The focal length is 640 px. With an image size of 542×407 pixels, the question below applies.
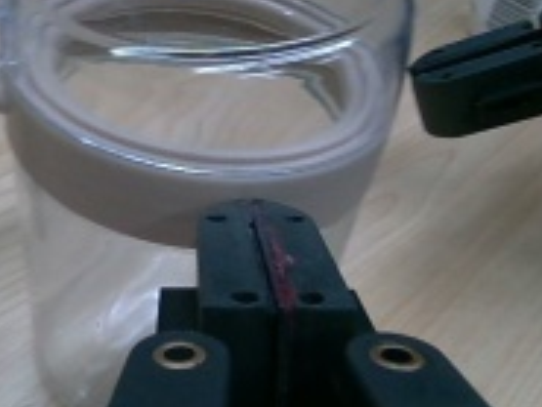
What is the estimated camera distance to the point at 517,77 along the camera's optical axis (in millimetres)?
209

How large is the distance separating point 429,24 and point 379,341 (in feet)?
1.15

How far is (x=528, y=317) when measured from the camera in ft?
0.74

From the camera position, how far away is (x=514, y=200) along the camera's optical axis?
27.5 cm

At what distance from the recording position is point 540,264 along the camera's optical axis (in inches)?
9.75

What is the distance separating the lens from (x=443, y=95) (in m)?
0.21

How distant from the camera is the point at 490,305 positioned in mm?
227

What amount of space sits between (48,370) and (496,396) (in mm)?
132

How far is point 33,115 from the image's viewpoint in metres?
0.09

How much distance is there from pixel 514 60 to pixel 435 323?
0.283 feet

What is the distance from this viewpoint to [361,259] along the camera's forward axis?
9.09 inches

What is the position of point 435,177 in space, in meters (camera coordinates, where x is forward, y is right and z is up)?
(0.277, 0.067, 0.011)

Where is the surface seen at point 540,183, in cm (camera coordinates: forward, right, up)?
(28.8, 11.3, 0.9)

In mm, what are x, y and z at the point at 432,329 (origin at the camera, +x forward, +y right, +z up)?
(213, 51, -41)

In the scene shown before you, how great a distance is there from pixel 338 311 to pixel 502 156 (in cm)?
24.0

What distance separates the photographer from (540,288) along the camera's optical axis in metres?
0.24
